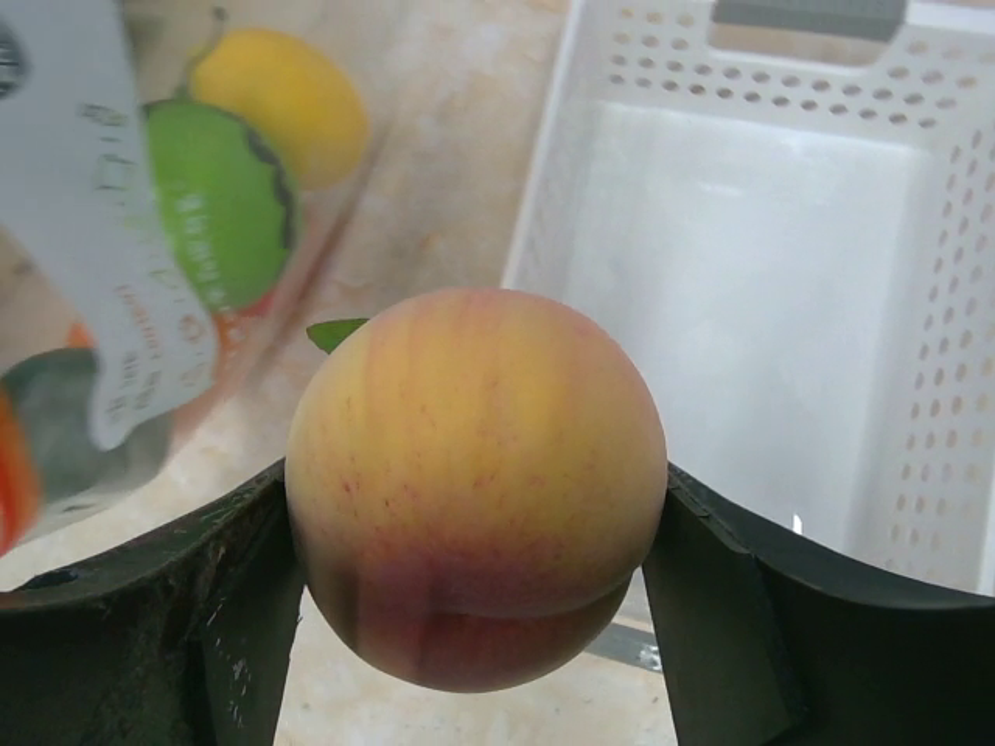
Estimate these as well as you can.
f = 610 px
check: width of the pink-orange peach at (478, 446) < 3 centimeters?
no

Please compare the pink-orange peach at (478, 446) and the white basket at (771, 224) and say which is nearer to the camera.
pink-orange peach

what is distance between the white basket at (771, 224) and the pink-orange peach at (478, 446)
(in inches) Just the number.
11.9

